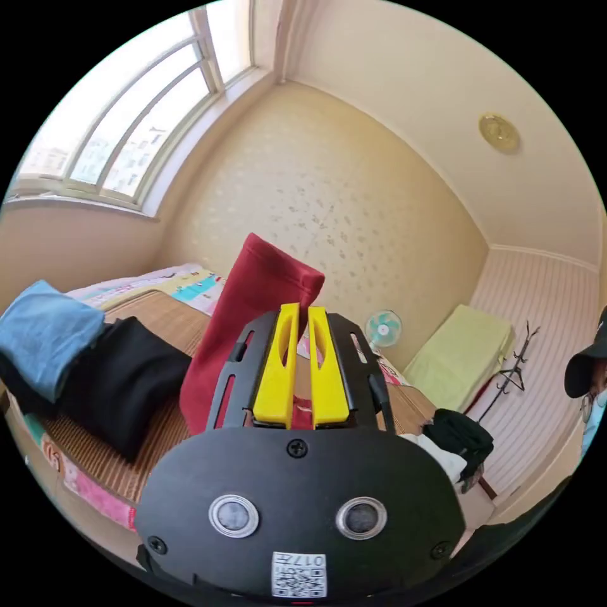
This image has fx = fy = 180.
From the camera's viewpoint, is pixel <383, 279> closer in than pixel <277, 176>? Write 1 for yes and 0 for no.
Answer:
0
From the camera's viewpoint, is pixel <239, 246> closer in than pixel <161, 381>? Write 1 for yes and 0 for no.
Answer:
0
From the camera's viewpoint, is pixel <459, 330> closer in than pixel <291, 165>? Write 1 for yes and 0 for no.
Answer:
0
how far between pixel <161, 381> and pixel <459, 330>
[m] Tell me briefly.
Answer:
Close to 2.80m.
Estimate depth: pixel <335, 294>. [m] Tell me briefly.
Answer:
1.83m.
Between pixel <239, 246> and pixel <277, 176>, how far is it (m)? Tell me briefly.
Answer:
Just about 0.78m.
